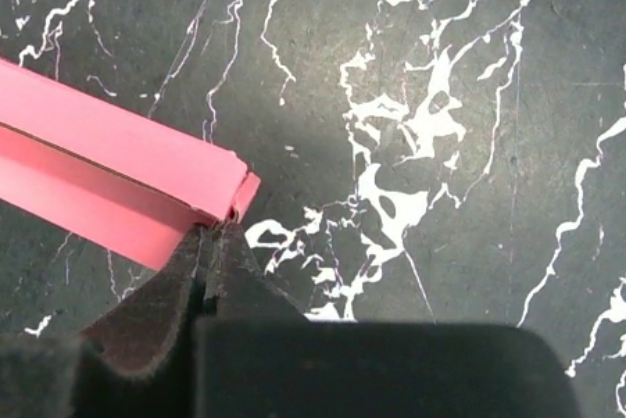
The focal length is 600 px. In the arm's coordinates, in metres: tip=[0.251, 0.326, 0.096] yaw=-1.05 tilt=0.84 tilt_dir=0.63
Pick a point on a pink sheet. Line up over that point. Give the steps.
Pink sheet: at (72, 159)
Going straight down, the gripper lands at: (247, 203)
Error right in the picture ≈ -0.037 m
Error up in the picture ≈ 0.019 m
Picture right, in the arm's axes = (cos(yaw), sin(yaw)) = (cos(-1.05), sin(-1.05)) = (0.498, -0.867)
Picture up, in the arm's axes = (-sin(yaw), cos(yaw)) = (0.867, 0.498)
Move = error right * picture right + error up * picture up = -0.037 * (0.498, -0.867) + 0.019 * (0.867, 0.498) = (-0.002, 0.042) m
Target = tip + move = (0.251, 0.326) + (-0.002, 0.042) = (0.249, 0.368) m
Distance to move = sqrt((-0.002)^2 + 0.042^2) = 0.042 m
Already lined up (within 0.02 m)? 0.042 >= 0.02, so no
